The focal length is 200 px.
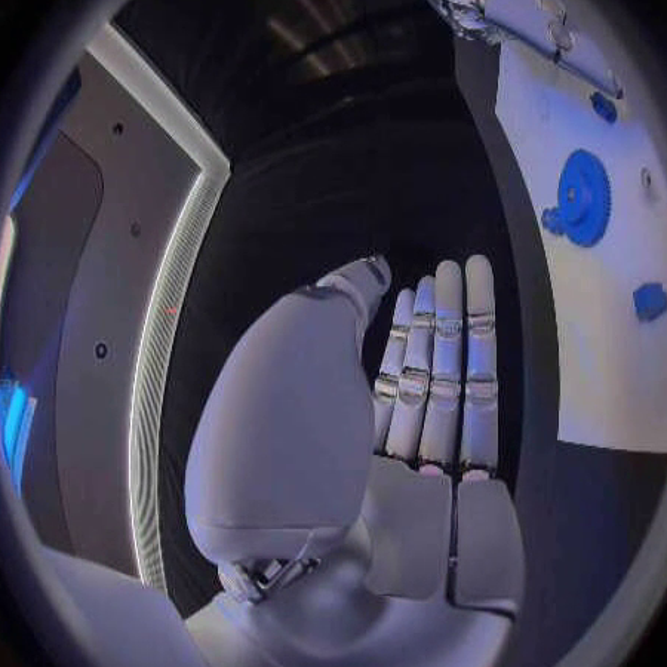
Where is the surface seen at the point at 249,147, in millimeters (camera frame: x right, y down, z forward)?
(-700, -1211, 1297)

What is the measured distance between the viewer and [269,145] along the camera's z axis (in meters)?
1.20

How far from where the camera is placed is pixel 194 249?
1.14 metres

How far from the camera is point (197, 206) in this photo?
115.8cm

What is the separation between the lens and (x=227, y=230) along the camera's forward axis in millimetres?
1088

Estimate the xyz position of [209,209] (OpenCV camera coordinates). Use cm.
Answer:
(-92.7, -73.3, 122.8)

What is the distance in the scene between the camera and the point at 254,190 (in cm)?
108.7

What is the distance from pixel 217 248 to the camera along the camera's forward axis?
1.08m

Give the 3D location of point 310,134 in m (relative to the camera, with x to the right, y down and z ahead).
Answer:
(-0.156, -0.981, 1.002)

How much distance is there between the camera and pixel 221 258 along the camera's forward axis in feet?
3.37

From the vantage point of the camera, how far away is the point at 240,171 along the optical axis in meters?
1.28

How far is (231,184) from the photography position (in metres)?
1.27
